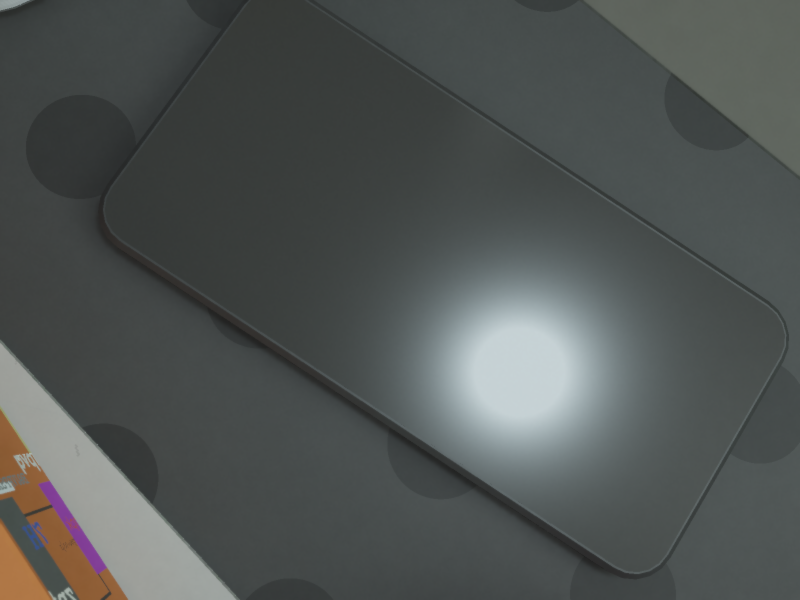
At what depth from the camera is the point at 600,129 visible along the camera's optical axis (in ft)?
0.74

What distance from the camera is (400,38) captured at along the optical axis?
22.5 cm

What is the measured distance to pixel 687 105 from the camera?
22.9cm

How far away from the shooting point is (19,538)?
0.17 m

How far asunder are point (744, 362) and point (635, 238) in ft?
0.13

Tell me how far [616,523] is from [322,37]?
13.7cm

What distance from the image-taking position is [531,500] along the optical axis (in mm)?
205

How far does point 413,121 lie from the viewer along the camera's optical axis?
0.21 metres

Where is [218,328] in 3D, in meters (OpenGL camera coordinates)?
(-0.044, -0.007, -0.212)

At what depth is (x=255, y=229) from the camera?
0.21 metres

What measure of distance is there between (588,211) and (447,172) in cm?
3.6

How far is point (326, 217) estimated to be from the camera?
20.9 cm

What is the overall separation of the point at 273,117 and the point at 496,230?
61 millimetres

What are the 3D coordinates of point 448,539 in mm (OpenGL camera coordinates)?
(12, -58, -210)
